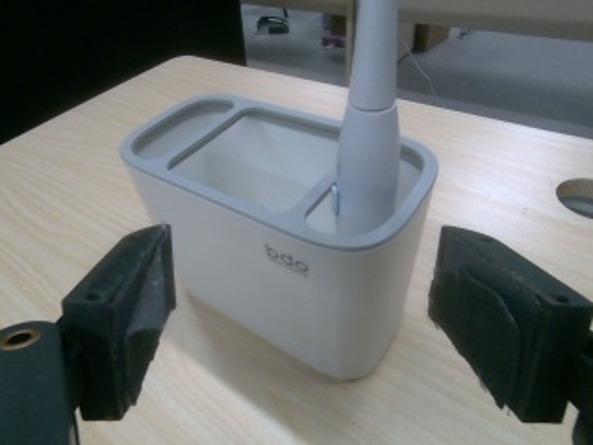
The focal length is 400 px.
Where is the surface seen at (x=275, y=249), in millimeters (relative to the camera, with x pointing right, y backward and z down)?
(-9, -162, 11)

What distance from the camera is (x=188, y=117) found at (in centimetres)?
23.3

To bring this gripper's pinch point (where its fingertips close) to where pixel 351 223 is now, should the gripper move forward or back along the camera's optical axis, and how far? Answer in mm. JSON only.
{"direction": "forward", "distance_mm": 53}

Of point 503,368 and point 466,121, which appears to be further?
point 466,121

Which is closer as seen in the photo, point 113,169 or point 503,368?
point 503,368

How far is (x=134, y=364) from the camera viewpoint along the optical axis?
7.1 centimetres

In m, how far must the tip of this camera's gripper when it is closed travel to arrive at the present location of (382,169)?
0.052

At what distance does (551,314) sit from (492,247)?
0.021 metres

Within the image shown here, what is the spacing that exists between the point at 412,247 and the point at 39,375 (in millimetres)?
152

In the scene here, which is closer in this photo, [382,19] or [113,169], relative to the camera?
[382,19]

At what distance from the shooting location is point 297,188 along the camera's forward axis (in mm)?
246

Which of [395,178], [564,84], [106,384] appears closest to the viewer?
[106,384]

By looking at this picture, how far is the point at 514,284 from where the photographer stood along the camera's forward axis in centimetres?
7.5

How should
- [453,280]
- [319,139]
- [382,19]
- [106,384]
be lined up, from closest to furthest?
1. [106,384]
2. [453,280]
3. [382,19]
4. [319,139]

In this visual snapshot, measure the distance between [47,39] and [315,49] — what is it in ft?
5.248

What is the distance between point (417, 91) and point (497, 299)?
1864 mm

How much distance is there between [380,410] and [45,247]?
10.96 inches

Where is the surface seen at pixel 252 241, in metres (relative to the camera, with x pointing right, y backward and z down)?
(-0.018, -0.169, 0.008)

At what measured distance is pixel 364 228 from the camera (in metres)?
0.166

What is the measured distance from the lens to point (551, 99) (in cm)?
166.9

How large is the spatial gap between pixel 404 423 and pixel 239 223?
0.439ft

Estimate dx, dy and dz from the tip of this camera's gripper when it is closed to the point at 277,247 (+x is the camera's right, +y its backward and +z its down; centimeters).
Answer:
(-0.8, -4.7, 0.3)

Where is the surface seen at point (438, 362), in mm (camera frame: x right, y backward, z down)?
(78, -229, 77)

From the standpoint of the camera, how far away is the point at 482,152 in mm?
367

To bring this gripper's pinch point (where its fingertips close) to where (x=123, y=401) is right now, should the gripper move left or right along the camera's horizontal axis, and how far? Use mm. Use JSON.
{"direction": "left", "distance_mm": 30}

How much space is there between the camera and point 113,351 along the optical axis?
0.064 metres

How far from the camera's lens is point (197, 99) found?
0.771 ft
